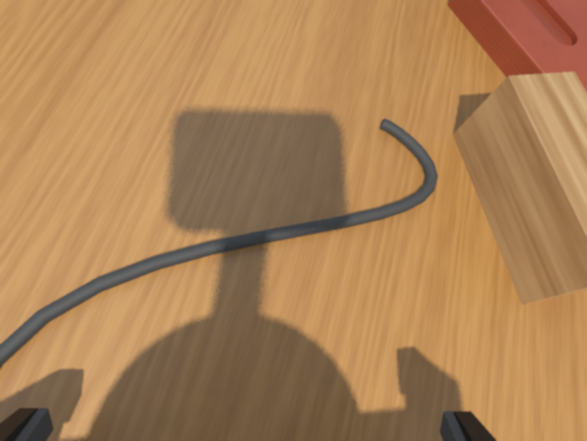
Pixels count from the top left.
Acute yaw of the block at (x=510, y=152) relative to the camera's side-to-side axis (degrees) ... 77
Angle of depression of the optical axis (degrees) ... 66
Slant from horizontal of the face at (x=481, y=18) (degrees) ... 90
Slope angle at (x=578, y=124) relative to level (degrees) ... 0
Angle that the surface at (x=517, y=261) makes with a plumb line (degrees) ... 0
